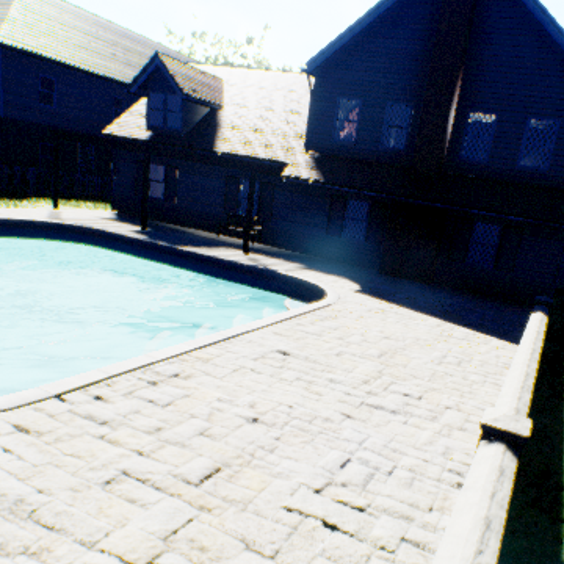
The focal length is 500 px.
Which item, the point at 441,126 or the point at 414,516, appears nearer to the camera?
the point at 414,516

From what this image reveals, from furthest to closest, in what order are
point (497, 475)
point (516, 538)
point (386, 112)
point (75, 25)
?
1. point (75, 25)
2. point (386, 112)
3. point (516, 538)
4. point (497, 475)

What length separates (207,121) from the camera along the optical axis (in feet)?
80.2

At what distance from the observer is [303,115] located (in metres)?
23.2

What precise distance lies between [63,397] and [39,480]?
172cm

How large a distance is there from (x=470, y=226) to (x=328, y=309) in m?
8.25

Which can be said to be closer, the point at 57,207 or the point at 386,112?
the point at 386,112

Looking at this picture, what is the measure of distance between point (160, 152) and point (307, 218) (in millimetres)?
5975

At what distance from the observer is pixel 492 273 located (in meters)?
17.3

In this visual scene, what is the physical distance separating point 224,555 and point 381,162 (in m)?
17.2

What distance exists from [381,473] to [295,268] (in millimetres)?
12472

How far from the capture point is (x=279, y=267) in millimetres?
17190

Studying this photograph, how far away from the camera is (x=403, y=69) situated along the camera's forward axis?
18388mm

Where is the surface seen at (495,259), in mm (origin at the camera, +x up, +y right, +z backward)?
(805, 7656, -17201)

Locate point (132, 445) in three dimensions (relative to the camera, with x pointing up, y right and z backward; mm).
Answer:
(-1700, -1508, -5252)

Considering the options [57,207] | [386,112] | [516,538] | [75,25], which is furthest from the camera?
[75,25]

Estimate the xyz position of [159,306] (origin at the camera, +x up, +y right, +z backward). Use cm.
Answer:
(-96, -426, -1869)

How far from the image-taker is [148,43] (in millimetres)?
42479

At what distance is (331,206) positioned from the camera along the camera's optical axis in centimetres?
2029

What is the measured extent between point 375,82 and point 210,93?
29.4ft

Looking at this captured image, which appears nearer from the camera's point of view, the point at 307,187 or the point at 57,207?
the point at 307,187

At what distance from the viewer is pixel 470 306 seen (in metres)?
15.0

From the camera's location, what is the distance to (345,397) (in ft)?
23.1
